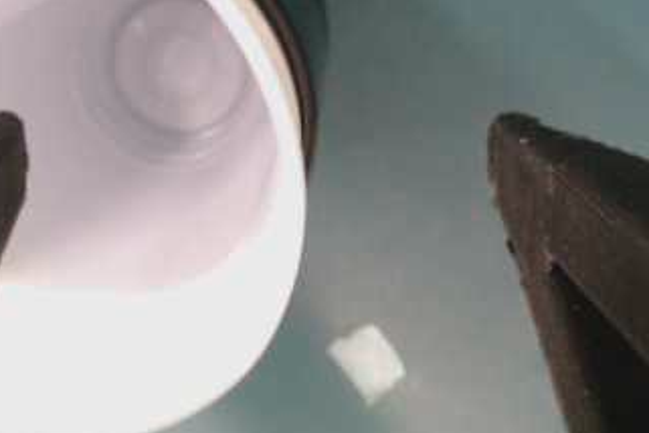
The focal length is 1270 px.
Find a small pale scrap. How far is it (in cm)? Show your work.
Pixel: (364, 355)
Edges: (348, 376), (390, 345)
Size in the image = √((390 - 348)² + (376 - 345)²) = 52 px
Real size ≈ 1.2 cm
Depth = focal length × real size / size in the image = 1270 × 1.2 / 52 = 29.3 cm
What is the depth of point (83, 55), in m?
0.236
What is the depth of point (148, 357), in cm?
19.3
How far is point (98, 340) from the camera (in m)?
0.199
